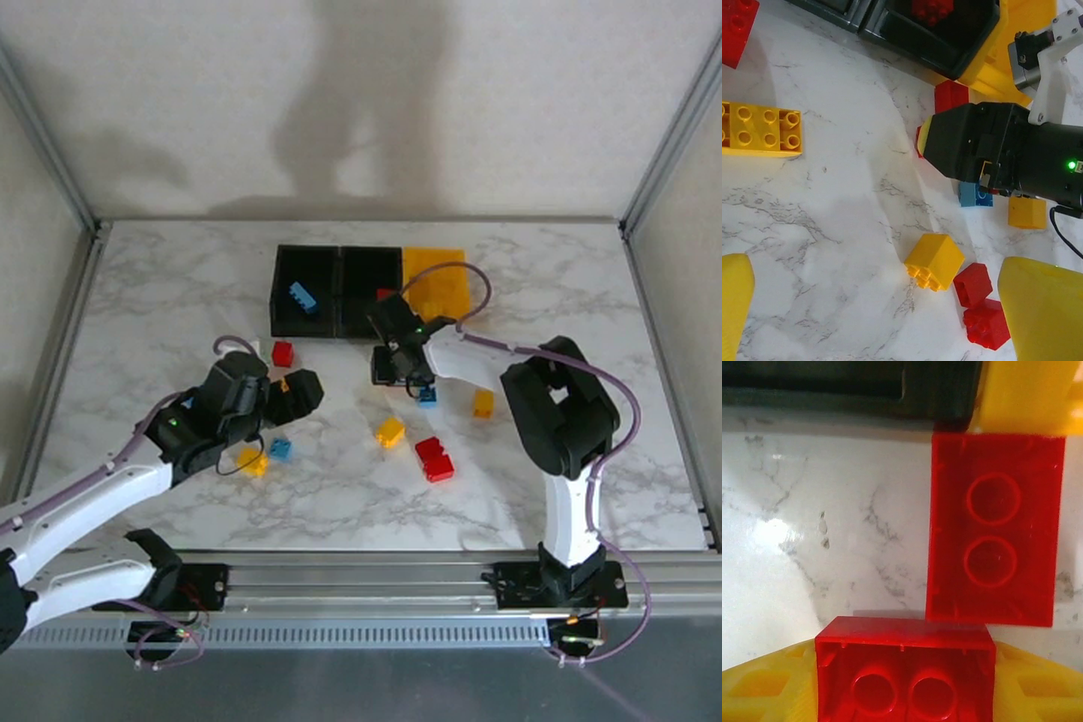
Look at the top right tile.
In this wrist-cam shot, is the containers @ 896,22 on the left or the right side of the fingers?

Right

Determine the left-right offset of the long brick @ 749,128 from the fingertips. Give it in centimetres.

Left: 8.3 centimetres

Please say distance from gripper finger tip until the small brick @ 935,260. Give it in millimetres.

170 millimetres

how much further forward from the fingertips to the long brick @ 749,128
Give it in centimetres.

11.3 centimetres

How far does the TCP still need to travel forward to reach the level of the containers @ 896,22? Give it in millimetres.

211 millimetres

